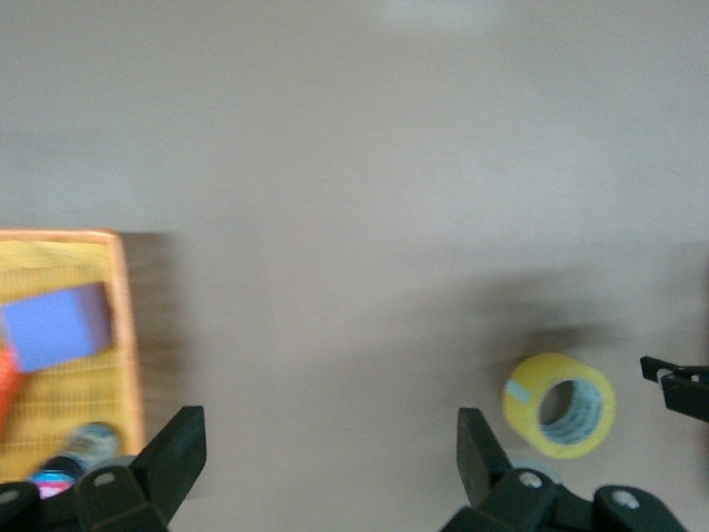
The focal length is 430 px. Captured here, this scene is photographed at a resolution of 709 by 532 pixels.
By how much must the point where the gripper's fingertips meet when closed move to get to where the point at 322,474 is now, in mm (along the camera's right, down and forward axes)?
(-30, 170, 322)

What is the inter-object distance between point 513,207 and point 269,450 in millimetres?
389

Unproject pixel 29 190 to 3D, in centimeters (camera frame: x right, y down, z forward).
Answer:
(-32.3, -7.9, 41.7)

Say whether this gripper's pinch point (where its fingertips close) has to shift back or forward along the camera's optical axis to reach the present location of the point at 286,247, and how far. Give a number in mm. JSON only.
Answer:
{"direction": "forward", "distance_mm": 295}

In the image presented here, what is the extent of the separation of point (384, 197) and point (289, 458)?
1.013ft

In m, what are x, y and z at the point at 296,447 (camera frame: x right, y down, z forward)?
(-0.069, 0.197, 0.479)

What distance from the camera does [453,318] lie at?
0.495 m

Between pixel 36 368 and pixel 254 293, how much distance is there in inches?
7.86

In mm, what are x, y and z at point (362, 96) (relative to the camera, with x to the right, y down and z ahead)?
(5, -186, 459)

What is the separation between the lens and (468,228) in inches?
19.23

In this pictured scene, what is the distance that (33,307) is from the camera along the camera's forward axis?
1.188 feet

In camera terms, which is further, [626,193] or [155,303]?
[626,193]

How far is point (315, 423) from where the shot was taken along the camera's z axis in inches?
18.90

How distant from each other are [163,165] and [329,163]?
0.556 feet

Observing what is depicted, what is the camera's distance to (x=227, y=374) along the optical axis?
460 millimetres

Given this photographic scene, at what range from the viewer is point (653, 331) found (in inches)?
21.01

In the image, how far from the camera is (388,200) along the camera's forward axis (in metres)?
0.472

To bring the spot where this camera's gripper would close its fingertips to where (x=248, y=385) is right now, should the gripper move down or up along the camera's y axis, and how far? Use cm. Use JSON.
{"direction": "down", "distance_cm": 6.2}

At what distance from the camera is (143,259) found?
1.434ft

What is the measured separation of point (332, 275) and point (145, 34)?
1.001 ft

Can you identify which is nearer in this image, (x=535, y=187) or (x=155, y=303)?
(x=155, y=303)

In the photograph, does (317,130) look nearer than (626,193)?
Yes

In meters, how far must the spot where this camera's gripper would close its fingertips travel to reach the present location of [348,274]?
0.313

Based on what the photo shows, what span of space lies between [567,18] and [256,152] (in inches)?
15.17

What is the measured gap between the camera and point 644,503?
0.093 meters
